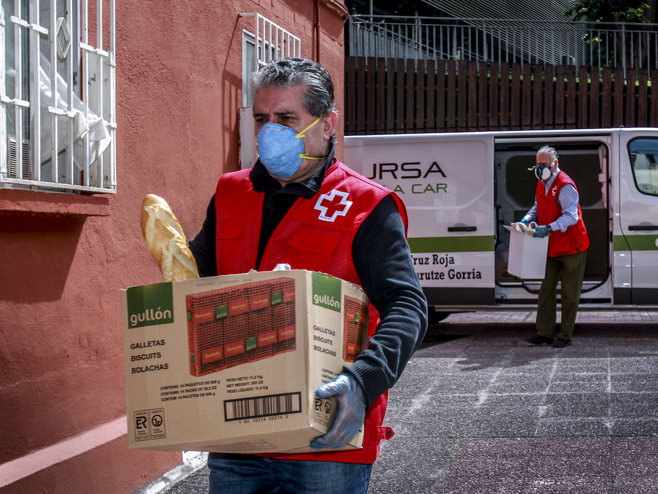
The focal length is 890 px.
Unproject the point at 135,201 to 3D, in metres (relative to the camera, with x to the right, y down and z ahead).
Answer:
(-1.04, -0.24, 4.74)

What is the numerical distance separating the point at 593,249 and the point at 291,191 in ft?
28.8

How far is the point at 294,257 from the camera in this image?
7.42 ft

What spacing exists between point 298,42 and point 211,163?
6.60 feet

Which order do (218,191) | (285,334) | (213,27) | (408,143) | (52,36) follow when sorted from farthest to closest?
(408,143) > (213,27) > (52,36) > (218,191) > (285,334)

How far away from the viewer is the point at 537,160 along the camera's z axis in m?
8.62

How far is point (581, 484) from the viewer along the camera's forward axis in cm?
448

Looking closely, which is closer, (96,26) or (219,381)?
(219,381)

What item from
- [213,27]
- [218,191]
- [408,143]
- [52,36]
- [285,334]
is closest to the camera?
[285,334]

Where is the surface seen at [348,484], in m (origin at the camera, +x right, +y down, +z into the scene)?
(0.05, 0.60, 2.24)

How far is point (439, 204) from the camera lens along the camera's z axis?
31.5ft

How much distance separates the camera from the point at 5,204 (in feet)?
11.4

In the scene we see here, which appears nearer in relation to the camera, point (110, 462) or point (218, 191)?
point (218, 191)

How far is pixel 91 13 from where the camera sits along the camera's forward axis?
4.29 m

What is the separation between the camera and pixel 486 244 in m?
9.43

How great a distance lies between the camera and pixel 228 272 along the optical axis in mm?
2394

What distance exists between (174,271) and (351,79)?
549 inches

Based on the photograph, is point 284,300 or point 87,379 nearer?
point 284,300

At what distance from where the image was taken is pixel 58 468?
12.6ft

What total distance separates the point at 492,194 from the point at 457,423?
13.4 feet

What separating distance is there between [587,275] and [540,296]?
1904 mm

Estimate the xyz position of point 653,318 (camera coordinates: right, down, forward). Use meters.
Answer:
(3.99, 0.88, 10.92)

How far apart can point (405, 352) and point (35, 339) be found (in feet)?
7.32
